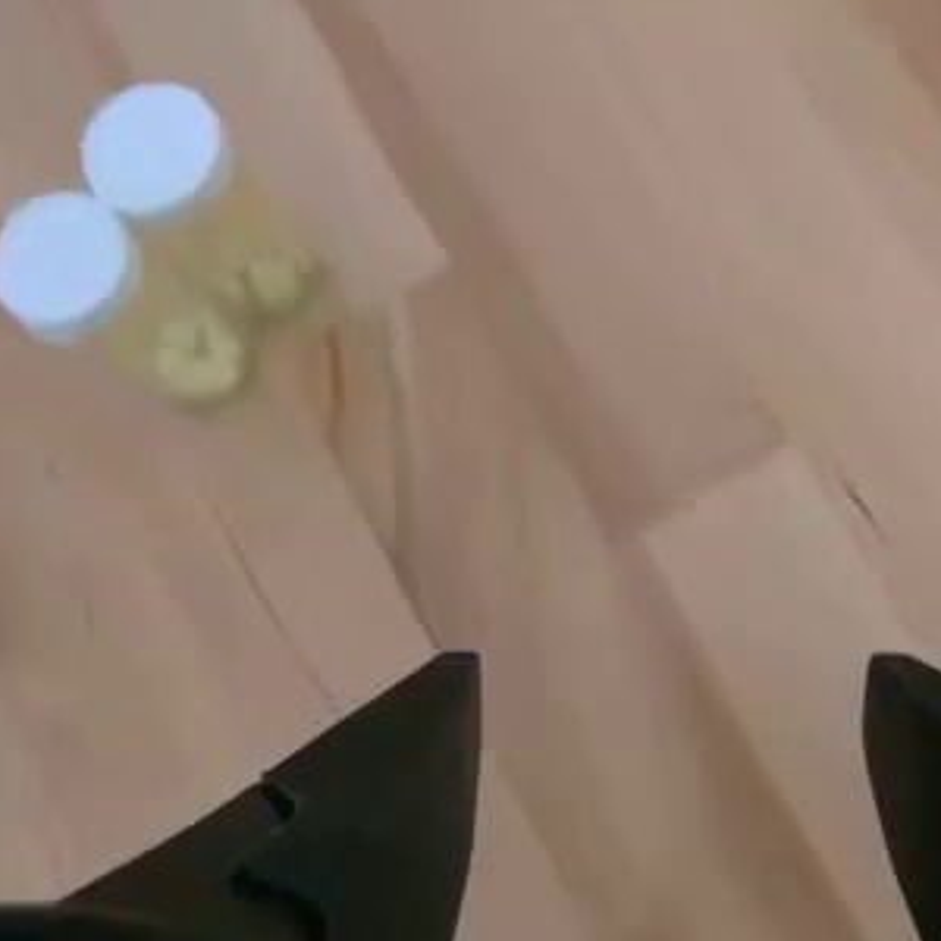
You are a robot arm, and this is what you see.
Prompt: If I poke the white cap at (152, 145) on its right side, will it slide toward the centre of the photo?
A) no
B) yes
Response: A) no

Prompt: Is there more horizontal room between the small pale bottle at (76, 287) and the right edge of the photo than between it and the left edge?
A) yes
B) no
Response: A) yes

